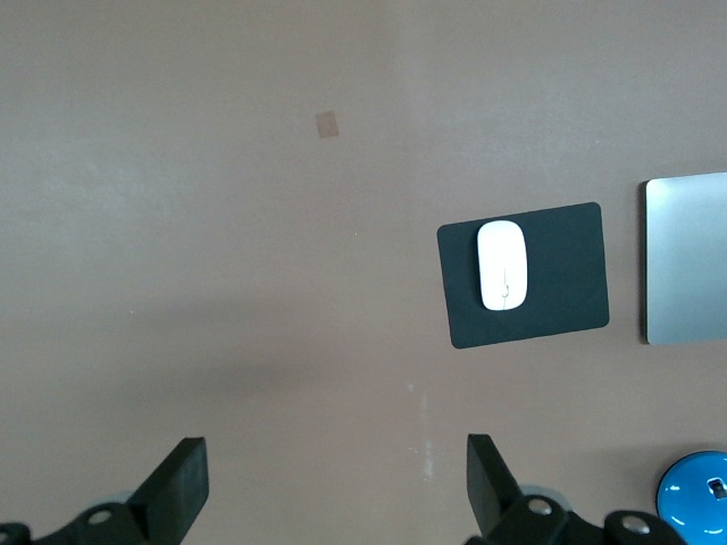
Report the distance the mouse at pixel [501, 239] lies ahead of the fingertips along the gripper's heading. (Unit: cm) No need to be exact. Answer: 39 cm
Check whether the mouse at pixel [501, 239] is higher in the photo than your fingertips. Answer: yes
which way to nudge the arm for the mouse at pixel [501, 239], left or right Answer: right
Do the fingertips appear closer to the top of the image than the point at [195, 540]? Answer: yes
